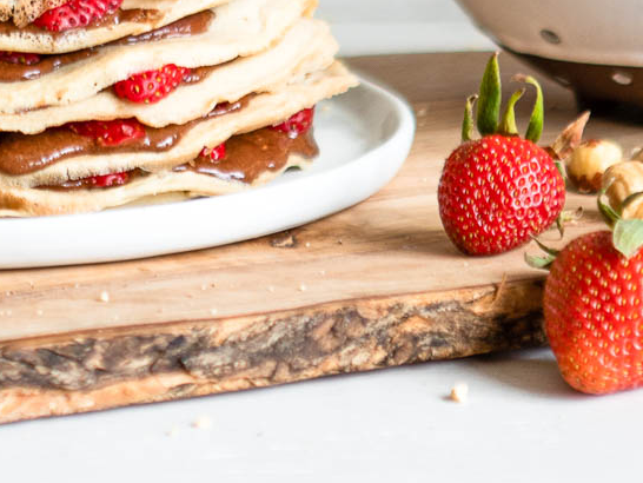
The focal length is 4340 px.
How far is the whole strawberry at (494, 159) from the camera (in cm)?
97.7
